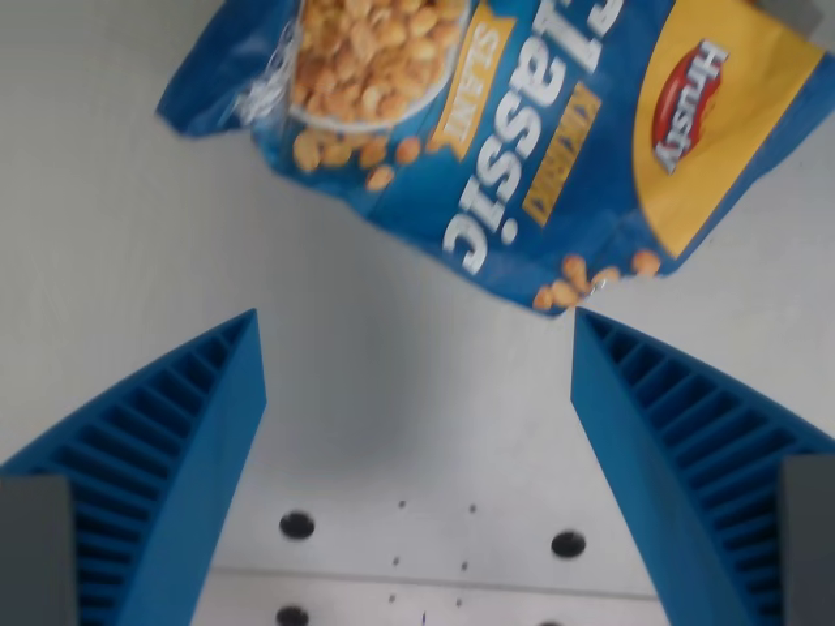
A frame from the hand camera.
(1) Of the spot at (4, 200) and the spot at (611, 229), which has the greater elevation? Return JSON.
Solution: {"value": "spot at (611, 229)"}
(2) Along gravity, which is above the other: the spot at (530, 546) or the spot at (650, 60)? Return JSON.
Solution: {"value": "spot at (650, 60)"}
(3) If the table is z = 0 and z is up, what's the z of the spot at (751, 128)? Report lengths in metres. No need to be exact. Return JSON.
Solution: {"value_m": 0.03}
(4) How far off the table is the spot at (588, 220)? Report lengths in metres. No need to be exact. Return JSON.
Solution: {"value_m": 0.03}
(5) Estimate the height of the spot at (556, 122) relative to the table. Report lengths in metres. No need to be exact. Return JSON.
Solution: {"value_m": 0.02}
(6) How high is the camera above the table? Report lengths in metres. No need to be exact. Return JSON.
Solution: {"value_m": 0.33}
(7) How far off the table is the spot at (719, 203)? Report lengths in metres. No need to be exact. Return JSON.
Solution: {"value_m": 0.04}
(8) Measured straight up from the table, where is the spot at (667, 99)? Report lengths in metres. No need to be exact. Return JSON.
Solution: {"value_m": 0.03}
